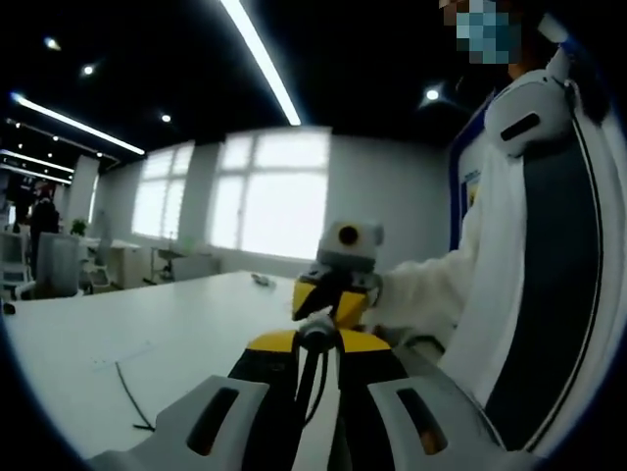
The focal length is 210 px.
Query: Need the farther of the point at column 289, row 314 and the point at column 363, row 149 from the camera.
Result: point at column 363, row 149
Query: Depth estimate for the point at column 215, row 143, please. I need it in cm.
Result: 278
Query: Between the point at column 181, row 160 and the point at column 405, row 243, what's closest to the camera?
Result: point at column 405, row 243
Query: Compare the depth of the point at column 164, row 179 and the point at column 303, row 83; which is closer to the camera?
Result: point at column 303, row 83
